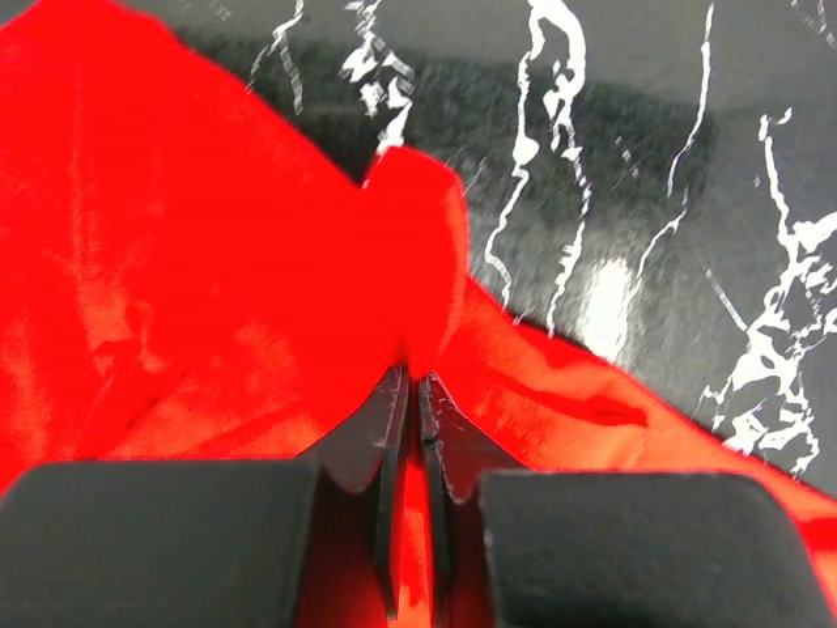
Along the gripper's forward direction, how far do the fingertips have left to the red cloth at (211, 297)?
Around 0.013 m forward.

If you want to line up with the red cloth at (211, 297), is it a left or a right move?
Left, I think.

